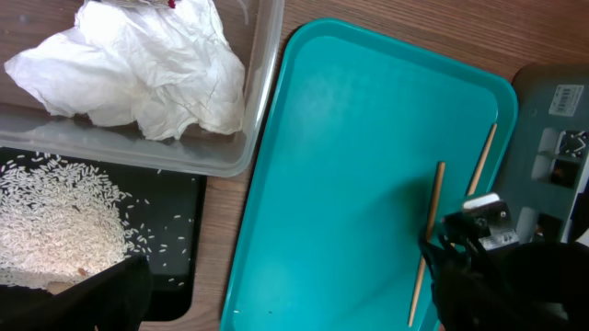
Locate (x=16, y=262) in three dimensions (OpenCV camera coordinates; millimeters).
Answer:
(-290, 100, 308)

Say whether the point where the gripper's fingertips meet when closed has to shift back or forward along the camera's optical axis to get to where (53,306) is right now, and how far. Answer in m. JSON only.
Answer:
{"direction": "back", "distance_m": 0.033}

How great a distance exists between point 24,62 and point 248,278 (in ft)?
1.008

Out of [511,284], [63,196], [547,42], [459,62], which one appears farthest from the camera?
[547,42]

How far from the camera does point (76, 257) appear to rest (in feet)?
1.043

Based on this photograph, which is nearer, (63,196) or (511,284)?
(511,284)

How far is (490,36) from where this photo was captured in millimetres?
357

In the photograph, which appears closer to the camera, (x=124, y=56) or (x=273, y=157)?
(x=124, y=56)

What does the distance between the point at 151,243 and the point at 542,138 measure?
0.457 meters

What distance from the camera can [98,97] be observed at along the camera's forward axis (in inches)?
10.95

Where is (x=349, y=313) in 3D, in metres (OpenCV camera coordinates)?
(0.073, 0.200, 0.403)

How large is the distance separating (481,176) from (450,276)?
36.0cm

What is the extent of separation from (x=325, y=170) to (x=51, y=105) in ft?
0.917

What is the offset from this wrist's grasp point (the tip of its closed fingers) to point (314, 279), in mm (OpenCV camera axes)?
(25, 111, 287)

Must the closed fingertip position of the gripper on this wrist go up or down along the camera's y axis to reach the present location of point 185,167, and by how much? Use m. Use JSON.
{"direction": "up", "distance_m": 0.033}

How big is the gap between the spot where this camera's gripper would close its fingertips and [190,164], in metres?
0.164

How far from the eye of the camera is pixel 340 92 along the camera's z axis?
336 mm

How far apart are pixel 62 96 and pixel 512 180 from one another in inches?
19.71

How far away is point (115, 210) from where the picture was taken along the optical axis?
1.040 feet

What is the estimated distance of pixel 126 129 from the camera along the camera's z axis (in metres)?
0.296

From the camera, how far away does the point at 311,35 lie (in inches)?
12.36

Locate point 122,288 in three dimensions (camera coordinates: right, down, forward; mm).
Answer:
(-46, 33, 80)

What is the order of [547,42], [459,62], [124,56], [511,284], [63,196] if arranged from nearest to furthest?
[511,284]
[124,56]
[63,196]
[459,62]
[547,42]

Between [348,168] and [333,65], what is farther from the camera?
[348,168]

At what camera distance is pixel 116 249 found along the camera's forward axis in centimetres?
32.4

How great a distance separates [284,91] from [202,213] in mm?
165

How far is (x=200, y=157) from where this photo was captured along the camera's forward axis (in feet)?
0.827
